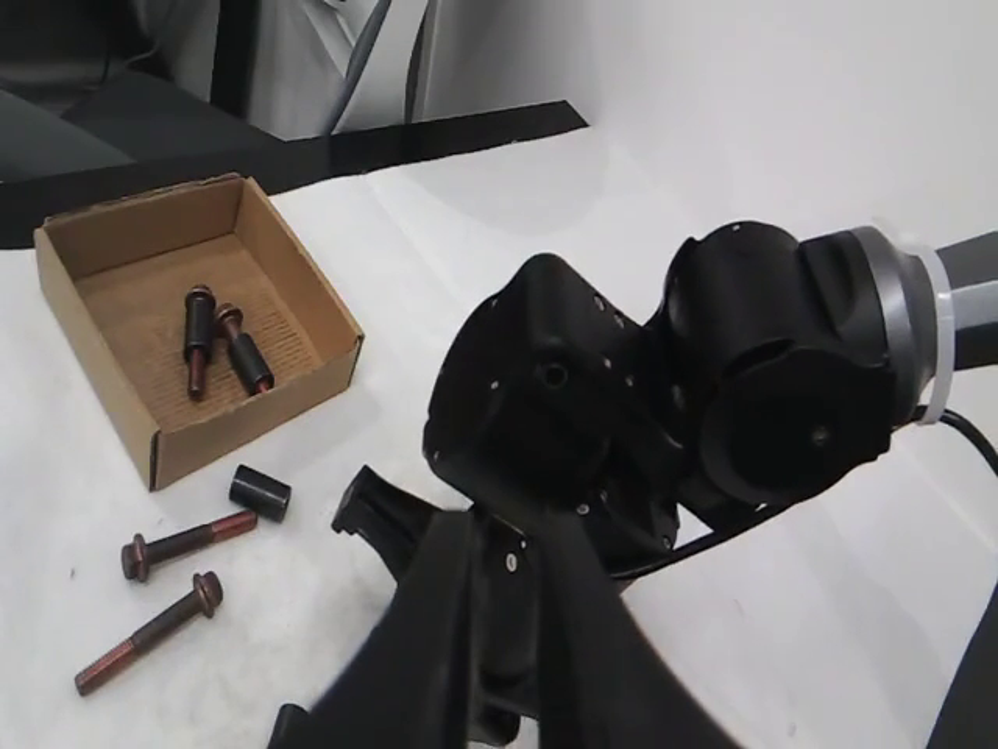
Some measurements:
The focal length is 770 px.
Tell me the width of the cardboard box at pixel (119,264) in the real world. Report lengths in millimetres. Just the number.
146
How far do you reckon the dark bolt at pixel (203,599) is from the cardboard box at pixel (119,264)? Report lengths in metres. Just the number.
0.241
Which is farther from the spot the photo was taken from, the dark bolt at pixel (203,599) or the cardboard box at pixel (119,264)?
cardboard box
